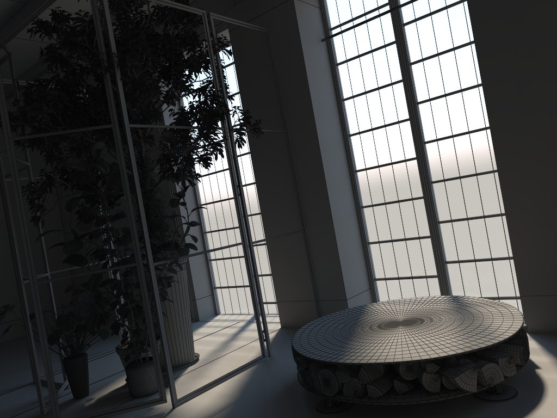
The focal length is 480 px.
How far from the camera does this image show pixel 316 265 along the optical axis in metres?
5.37

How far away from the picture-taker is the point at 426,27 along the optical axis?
4.90m

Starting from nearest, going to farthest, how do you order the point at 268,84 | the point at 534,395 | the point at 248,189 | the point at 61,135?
1. the point at 534,395
2. the point at 61,135
3. the point at 268,84
4. the point at 248,189

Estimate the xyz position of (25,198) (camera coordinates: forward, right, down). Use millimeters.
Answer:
(8825, -4632, -194)

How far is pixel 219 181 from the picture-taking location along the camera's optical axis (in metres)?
7.00

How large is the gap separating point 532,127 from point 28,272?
4.09 m

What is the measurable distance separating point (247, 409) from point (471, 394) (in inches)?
60.6

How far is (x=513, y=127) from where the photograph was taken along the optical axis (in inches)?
157

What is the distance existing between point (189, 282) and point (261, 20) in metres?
3.77

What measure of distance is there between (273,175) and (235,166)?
38.8 inches

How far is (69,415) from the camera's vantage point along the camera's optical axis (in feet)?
13.3

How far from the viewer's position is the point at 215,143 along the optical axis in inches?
186

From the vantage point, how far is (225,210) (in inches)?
275

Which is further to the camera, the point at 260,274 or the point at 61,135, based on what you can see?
the point at 260,274

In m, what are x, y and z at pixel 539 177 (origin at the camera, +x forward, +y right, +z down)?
(3.90, 2.11, -0.25)

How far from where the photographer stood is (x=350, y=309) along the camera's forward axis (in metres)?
4.42

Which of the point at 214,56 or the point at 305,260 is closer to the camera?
the point at 214,56

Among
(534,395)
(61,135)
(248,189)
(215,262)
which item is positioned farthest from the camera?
(215,262)

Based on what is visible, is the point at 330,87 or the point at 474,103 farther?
the point at 330,87

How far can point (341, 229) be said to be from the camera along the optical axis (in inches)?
208

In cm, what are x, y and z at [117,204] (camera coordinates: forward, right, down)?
(498, -167, -4)

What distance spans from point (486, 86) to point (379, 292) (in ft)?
8.37

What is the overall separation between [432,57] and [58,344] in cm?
454
